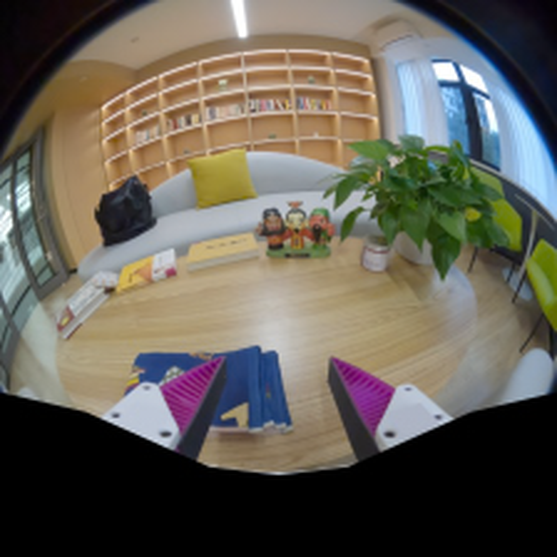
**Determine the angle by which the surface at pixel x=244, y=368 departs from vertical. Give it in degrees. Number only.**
75

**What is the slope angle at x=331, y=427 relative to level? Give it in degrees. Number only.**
0

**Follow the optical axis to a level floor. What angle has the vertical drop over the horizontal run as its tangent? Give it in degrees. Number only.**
35

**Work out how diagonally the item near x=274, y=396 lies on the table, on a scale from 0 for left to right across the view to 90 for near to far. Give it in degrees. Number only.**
80

